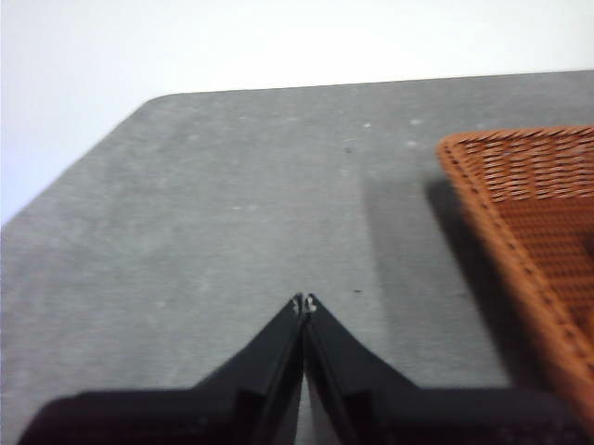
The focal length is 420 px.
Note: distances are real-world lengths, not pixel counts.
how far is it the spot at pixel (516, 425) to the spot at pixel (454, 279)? roughly 27.1cm
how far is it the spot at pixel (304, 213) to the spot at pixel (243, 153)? roughly 16.3cm
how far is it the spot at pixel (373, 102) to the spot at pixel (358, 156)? roughly 19.1cm
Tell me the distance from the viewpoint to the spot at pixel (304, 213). roughly 39.5cm
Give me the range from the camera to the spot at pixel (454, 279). roughly 30.9cm
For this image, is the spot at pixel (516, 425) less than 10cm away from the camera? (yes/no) yes
